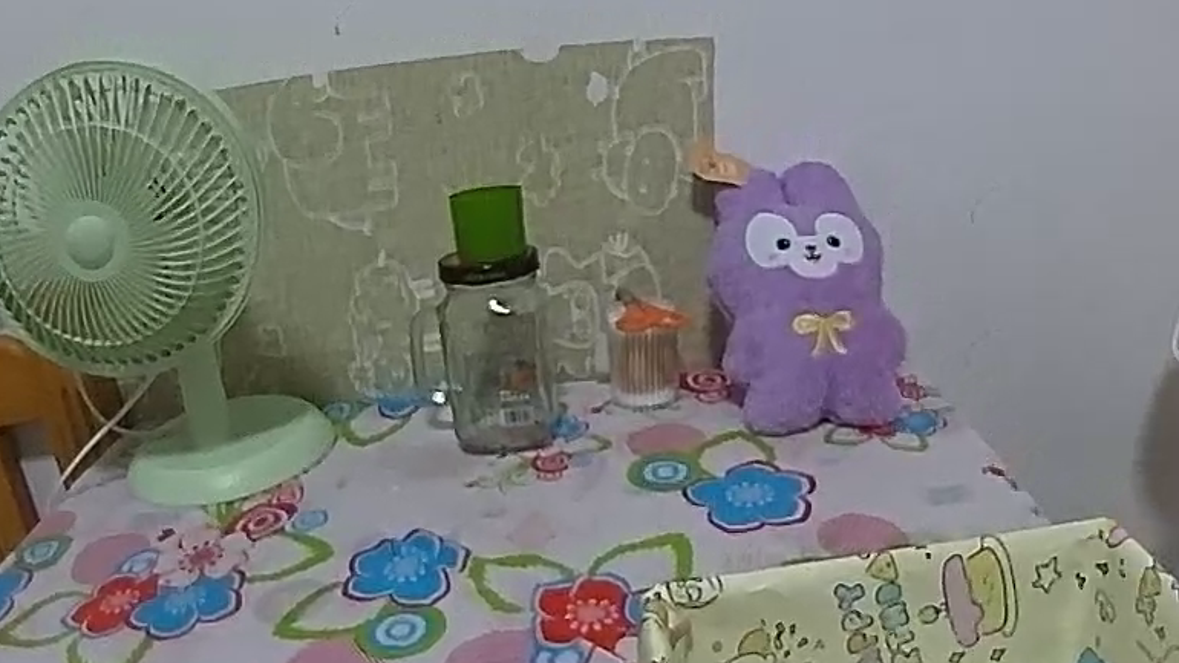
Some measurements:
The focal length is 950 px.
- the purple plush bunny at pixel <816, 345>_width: 11.8 centimeters.
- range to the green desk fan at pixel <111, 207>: 50.9 centimeters.
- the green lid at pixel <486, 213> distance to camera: 63.1 centimeters.
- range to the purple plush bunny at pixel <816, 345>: 66.6 centimeters.
